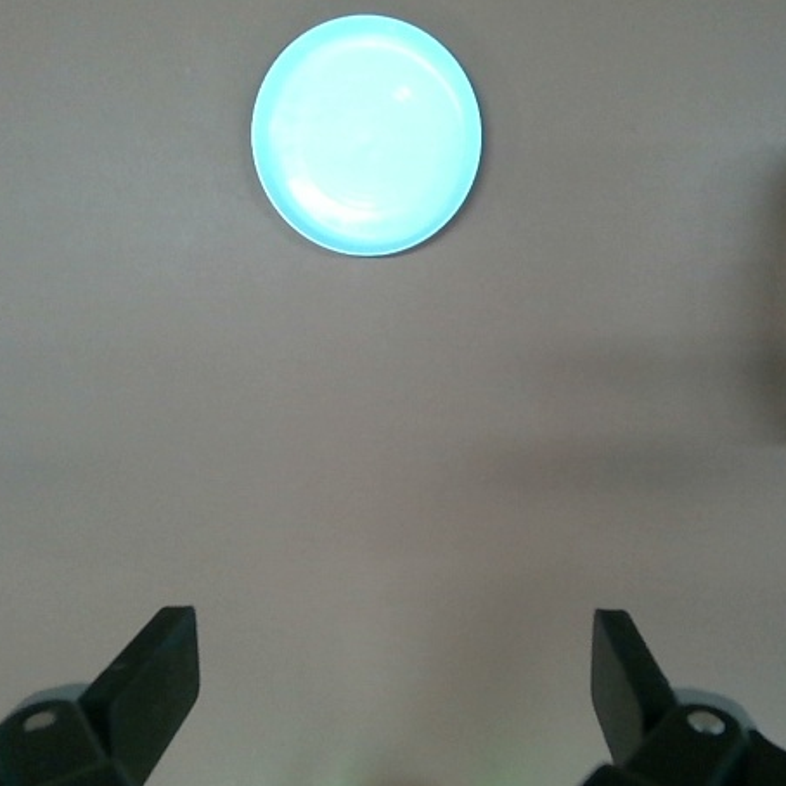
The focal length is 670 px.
Question: Width across the light blue plate, please. Report lengths in centimetres. Round it. Tell me briefly.
Answer: About 19 cm across.

